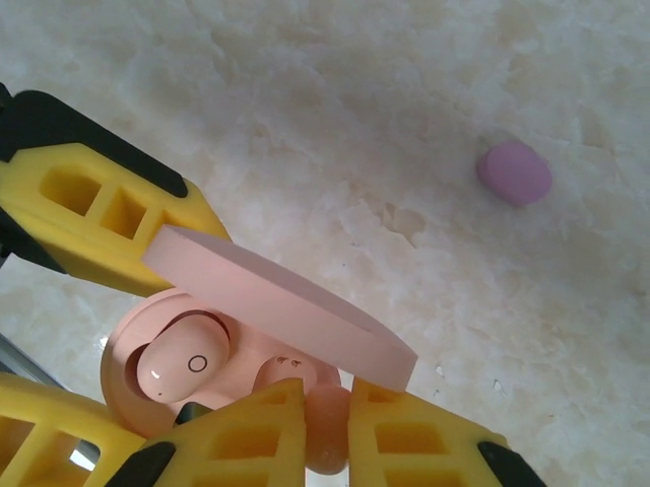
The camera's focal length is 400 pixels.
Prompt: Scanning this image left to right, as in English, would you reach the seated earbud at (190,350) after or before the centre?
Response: before

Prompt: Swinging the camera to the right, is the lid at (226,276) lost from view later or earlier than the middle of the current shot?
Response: earlier

